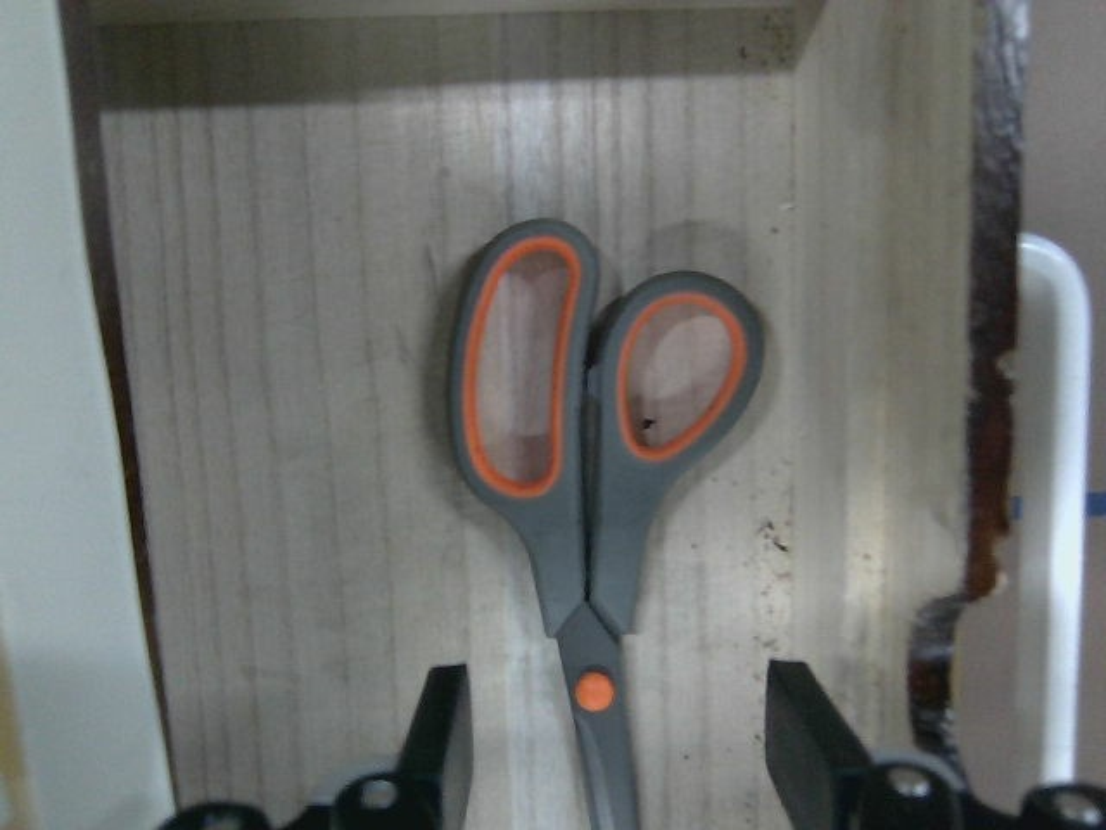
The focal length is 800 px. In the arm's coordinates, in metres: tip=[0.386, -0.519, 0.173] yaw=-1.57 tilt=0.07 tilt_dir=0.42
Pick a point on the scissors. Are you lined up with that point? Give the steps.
Scissors: pixel (590, 476)
Where the gripper would land: (607, 626)
Offset right in the picture: about -0.004 m
Offset up in the picture: about 0.040 m
Picture right, in the arm's axes = (cos(yaw), sin(yaw)) = (cos(-1.57), sin(-1.57)) = (0.001, -1.000)
Picture up, in the arm's axes = (-sin(yaw), cos(yaw)) = (1.000, 0.001)
Move = offset right * picture right + offset up * picture up = -0.004 * (0.001, -1.000) + 0.040 * (1.000, 0.001) = (0.040, 0.004) m
Target = tip + move = (0.386, -0.519) + (0.040, 0.004) = (0.426, -0.515) m
Distance to move = sqrt(0.040^2 + 0.004^2) = 0.040 m
Lined up (within 0.02 m)? 0.040 >= 0.02, so no
